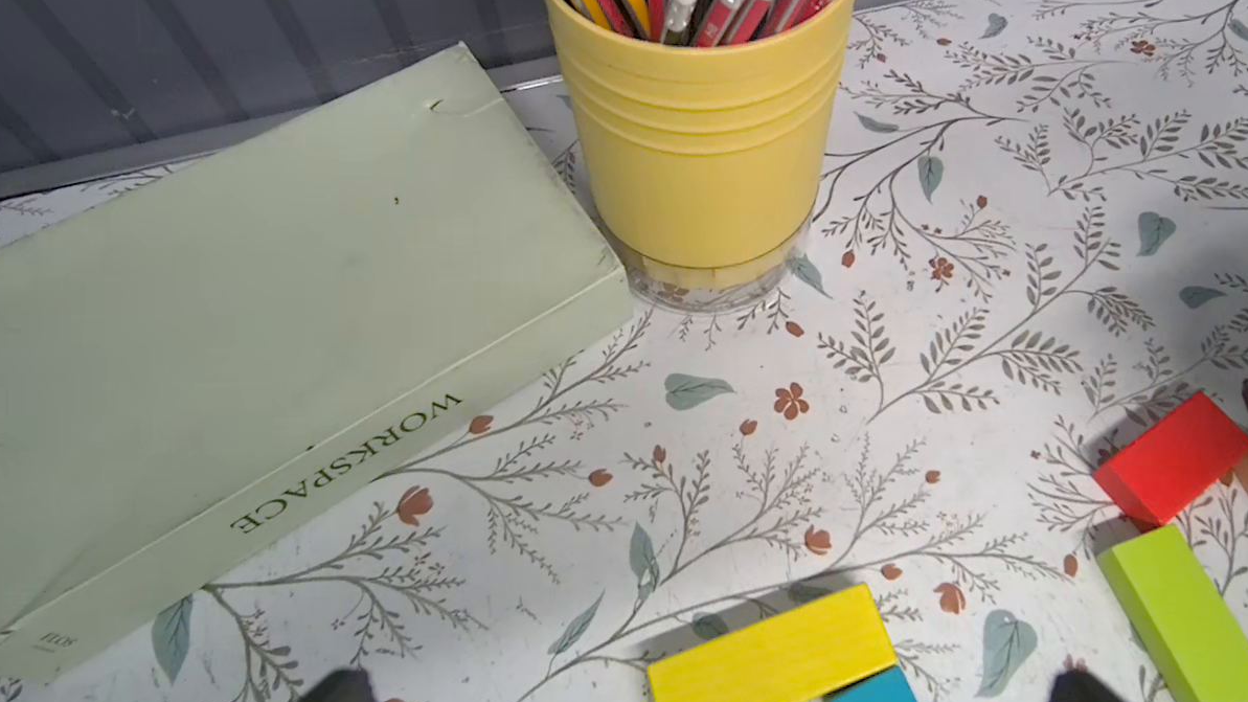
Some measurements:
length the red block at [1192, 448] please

The longest side of the red block at [1192, 448] is approximately 2.5 inches.

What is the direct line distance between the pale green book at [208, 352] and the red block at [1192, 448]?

Measured in 3D, the distance from the pale green book at [208, 352] to the red block at [1192, 448] is 16.5 inches.

